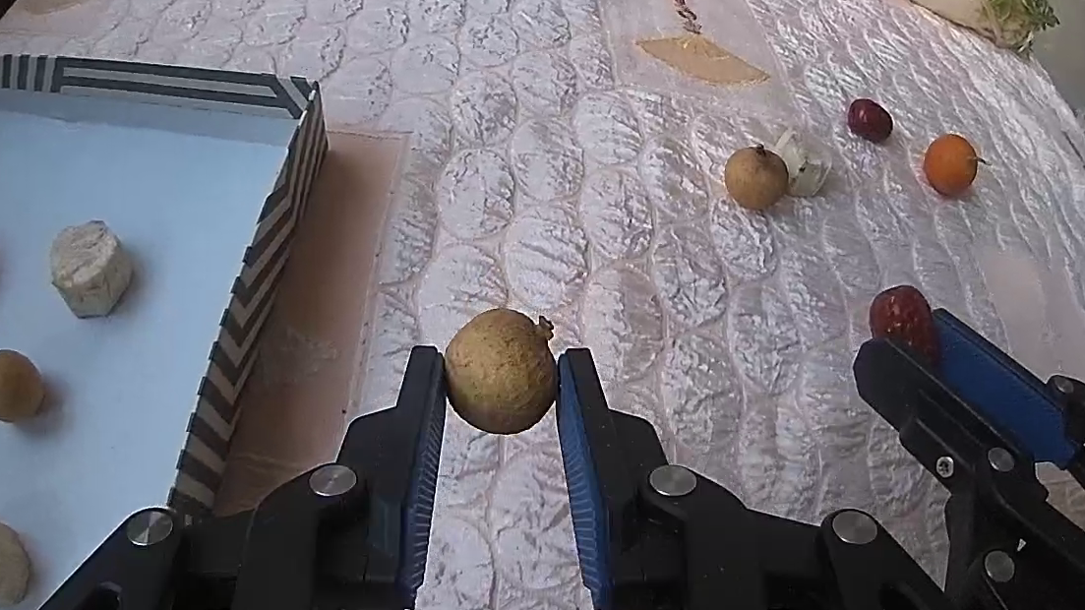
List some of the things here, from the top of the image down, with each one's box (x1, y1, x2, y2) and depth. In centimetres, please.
1. plastic-wrapped white vegetable: [771, 129, 830, 197]; 24.1 cm
2. small orange fruit: [924, 134, 981, 197]; 25.4 cm
3. white yam piece: [50, 220, 133, 318]; 16.8 cm

